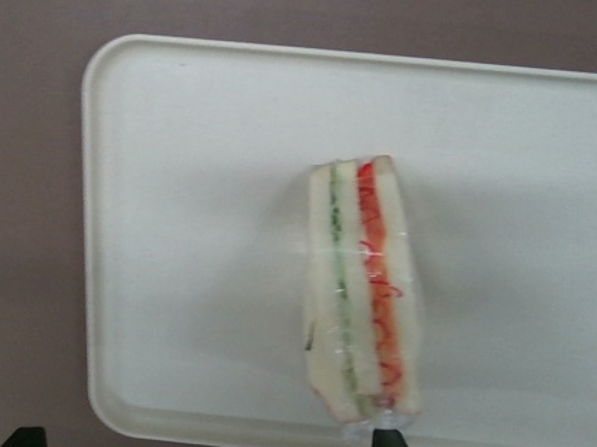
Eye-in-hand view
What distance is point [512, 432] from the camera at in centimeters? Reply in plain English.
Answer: Close to 39 cm.
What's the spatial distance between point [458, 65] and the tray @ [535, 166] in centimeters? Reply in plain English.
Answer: It's about 8 cm.
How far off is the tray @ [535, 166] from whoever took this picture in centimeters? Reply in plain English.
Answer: The tray @ [535, 166] sits about 34 cm away.
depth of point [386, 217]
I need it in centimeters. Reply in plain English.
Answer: 31 cm.
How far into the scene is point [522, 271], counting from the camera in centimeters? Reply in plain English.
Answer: The depth is 35 cm.
